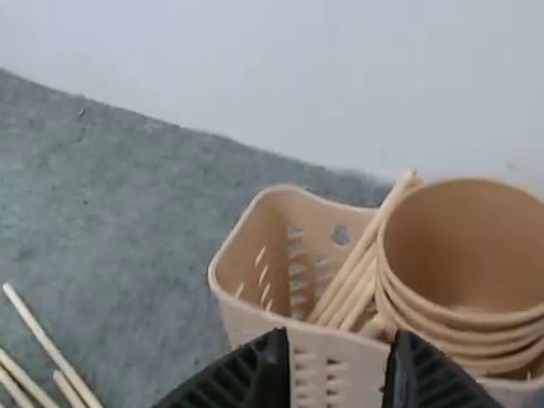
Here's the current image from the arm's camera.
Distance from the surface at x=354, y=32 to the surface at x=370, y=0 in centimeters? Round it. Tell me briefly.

Approximately 3 cm.

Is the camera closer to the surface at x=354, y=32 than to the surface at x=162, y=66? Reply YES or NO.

YES

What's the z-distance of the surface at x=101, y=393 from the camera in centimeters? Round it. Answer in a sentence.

The depth is 39 cm.

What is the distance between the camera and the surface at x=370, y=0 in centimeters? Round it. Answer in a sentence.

The surface at x=370, y=0 sits about 41 cm away.

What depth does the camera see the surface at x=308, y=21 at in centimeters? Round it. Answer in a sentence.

I'd say 44 cm.

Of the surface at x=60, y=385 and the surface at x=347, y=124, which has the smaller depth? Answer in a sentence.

The surface at x=60, y=385 is the nearer one.

